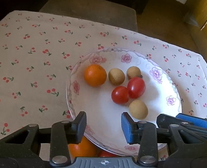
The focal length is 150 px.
1. i need the depth for the red fruit at (106,154)
(Unit: inches) Roughly is fine.
7 inches
2. Depth of the floral plate at (172,86) from the viewer? (Unit: inches) Roughly is fine.
10 inches
3. Can you tell how far the cherry-print bench at (15,76) is from the camera? (Unit: inches) Roughly is fine.
9 inches
4. What depth does the camera see the point at (62,127) at? (Unit: inches) Roughly is fine.
4 inches
5. Identify the one closer to the camera: the point at (204,142) or the point at (155,107).
The point at (204,142)
6. Verify: the point at (16,103) has smaller depth from the camera than the point at (120,154).
No
7. Report the depth difference of the point at (130,5) with respect to the point at (144,159). (Unit: inches) Roughly is fine.
33 inches
8. Compute the norm of the vector from the red fruit at (106,154) to the cherry-print bench at (15,76). (Unit: inches) Roughly is fine.
7 inches
